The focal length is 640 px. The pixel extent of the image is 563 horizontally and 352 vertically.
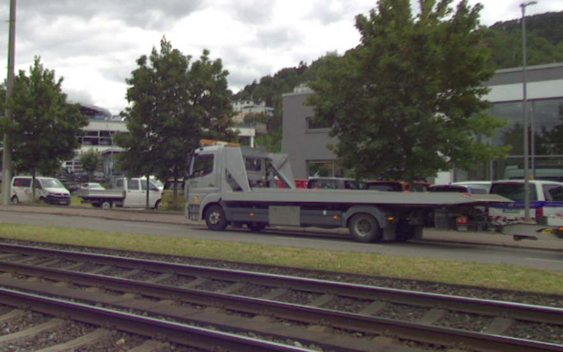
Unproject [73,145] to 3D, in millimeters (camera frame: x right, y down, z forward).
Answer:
(-12004, -1671, 35369)

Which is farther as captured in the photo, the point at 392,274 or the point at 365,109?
the point at 365,109

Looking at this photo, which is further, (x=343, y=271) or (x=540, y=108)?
(x=540, y=108)

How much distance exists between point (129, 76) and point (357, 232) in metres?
14.6

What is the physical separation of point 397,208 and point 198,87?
44.6 ft

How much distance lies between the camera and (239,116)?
28.9m

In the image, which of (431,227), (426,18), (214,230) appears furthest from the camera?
(426,18)

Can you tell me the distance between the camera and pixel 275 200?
1766 cm

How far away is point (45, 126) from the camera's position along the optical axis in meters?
33.3

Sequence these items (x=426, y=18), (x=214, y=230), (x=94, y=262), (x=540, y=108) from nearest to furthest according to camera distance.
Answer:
(x=94, y=262) < (x=214, y=230) < (x=426, y=18) < (x=540, y=108)

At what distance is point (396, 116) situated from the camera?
2001cm

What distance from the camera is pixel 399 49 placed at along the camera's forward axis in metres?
19.9

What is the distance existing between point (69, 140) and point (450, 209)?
2515 centimetres

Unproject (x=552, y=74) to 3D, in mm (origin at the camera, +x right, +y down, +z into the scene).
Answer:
(12240, -4591, 32268)

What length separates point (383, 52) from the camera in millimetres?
20232

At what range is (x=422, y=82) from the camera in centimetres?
2154

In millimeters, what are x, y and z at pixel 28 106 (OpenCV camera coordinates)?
(-13760, -3686, 32987)

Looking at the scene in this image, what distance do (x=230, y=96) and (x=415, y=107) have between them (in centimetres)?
1087

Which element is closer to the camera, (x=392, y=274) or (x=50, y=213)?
(x=392, y=274)

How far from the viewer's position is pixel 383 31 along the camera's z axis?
811 inches

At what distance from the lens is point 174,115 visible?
29.9 m

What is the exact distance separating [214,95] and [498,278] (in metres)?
20.1

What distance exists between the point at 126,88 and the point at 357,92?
1165 centimetres
